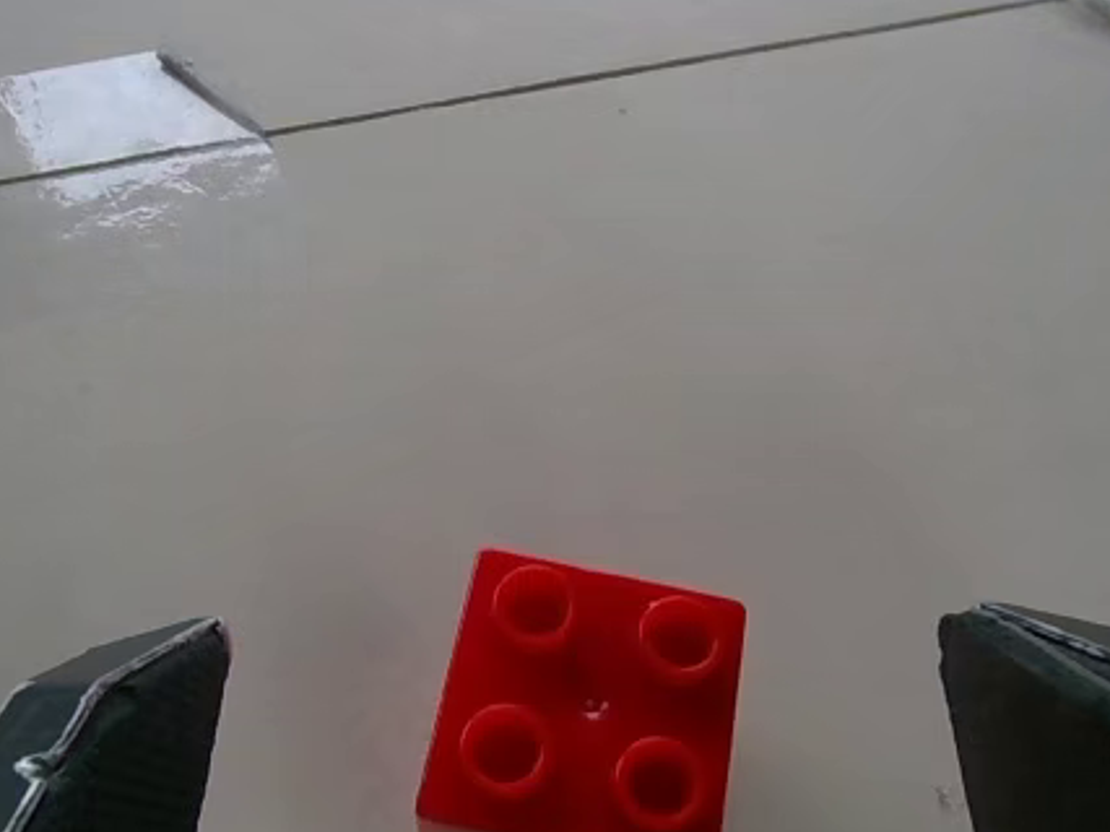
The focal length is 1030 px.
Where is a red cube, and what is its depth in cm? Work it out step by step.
Location: (586, 729)
Edge pixels: (439, 704), (729, 765)
Apparent span = √((729 − 439)² + (765 − 704)²) = 296 px
True span ≈ 3.1 cm
Depth = focal length × true span / apparent span = 1030 × 3.1 / 296 = 10.8 cm
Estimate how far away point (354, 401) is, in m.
0.166
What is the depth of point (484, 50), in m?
0.209
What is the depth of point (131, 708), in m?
0.078
